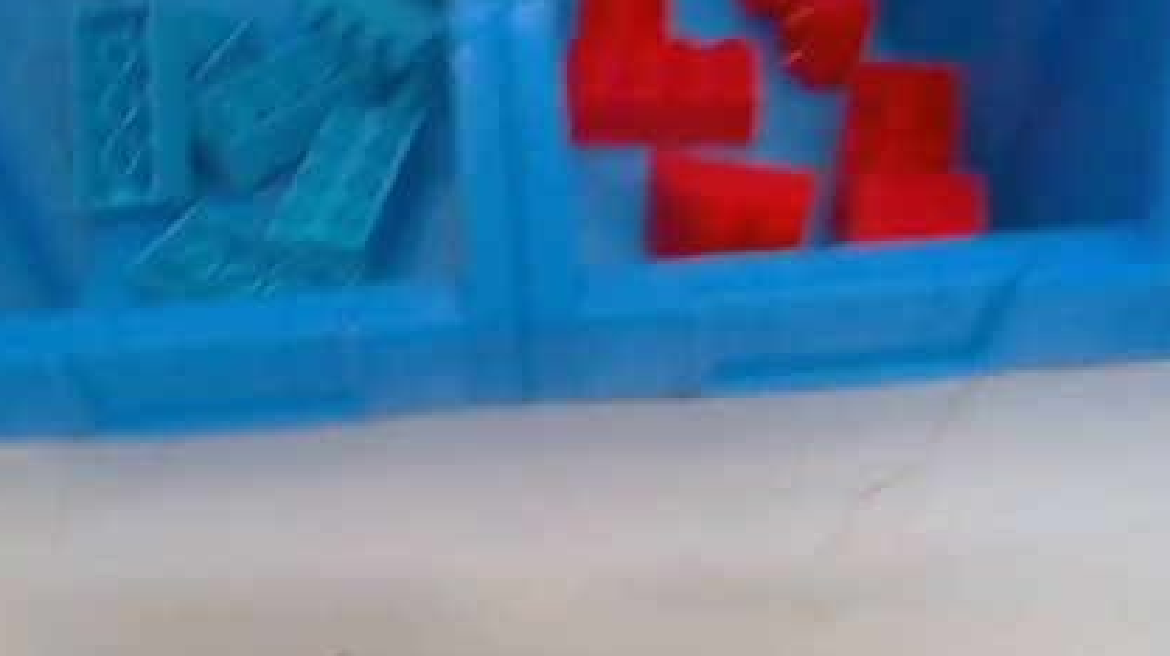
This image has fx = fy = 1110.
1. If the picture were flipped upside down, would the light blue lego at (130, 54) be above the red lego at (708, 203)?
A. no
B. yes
A.
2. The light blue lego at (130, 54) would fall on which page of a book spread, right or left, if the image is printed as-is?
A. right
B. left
B.
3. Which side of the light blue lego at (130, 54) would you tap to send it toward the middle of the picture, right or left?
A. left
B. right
A.
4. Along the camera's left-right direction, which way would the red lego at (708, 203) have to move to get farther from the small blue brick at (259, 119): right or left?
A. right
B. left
A.
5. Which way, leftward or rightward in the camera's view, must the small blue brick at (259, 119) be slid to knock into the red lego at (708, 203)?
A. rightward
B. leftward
A.
